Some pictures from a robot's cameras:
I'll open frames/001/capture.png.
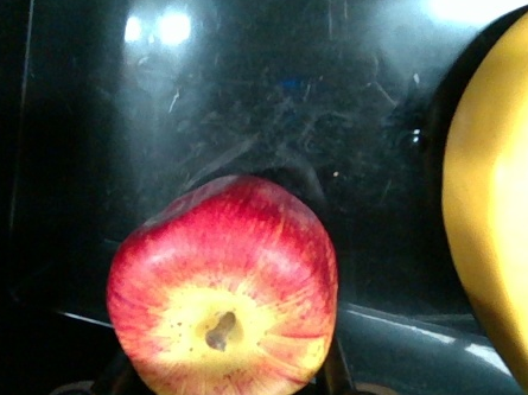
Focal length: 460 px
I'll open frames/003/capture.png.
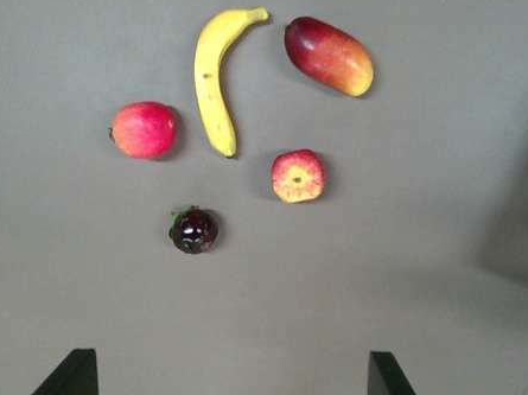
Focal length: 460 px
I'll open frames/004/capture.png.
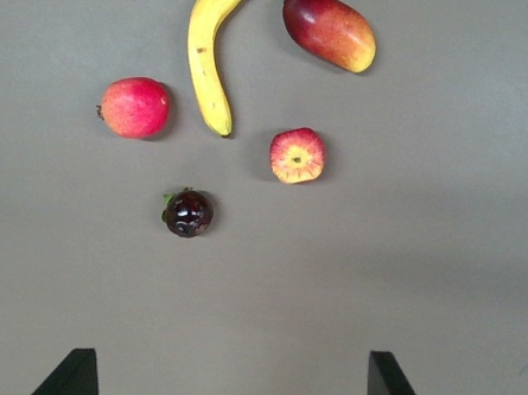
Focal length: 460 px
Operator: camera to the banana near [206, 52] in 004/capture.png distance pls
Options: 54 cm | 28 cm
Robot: 54 cm
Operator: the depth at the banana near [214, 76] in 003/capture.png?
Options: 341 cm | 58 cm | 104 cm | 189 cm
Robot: 58 cm
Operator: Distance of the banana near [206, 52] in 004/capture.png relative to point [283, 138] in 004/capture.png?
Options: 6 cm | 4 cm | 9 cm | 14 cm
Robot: 14 cm
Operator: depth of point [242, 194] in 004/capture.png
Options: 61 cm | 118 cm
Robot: 61 cm
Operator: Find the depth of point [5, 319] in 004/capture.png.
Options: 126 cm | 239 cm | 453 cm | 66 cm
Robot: 66 cm
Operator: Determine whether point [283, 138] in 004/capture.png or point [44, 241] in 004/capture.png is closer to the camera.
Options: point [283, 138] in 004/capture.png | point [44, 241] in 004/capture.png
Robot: point [283, 138] in 004/capture.png
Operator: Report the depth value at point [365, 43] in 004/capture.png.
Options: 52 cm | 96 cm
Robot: 52 cm
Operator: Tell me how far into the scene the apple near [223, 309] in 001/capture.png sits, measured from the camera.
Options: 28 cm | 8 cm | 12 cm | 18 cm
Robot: 12 cm
